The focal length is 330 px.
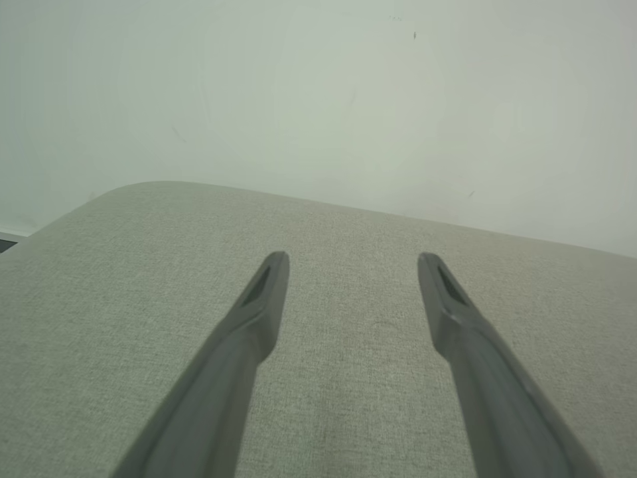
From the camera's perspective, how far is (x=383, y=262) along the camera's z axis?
33.1 cm

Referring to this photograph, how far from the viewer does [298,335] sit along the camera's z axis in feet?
0.79

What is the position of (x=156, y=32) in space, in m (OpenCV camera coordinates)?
(-0.266, -0.341, 0.550)

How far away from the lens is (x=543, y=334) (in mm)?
261

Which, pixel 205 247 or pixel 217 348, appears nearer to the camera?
pixel 217 348

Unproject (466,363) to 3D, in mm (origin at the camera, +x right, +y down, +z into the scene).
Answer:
(34, 29, 70)

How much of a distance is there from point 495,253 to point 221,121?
512 millimetres

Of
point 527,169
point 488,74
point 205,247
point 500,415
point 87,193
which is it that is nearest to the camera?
point 500,415

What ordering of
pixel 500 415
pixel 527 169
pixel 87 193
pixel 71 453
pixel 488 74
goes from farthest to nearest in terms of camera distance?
pixel 87 193 > pixel 527 169 > pixel 488 74 > pixel 71 453 > pixel 500 415

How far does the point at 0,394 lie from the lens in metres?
0.19

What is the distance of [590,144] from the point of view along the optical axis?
558mm

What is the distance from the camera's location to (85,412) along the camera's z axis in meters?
0.18

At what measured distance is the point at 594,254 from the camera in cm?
44.0

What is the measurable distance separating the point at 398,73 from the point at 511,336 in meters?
0.47

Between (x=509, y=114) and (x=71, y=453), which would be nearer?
(x=71, y=453)

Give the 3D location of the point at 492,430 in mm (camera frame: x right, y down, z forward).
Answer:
(34, 37, 57)

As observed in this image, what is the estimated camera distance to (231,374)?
0.07 m

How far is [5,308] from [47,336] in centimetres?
5.4

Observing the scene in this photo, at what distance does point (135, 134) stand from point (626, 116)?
0.91m

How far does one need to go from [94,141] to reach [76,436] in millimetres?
635

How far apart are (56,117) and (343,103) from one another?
1.790 ft

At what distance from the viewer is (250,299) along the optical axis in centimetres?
9.0
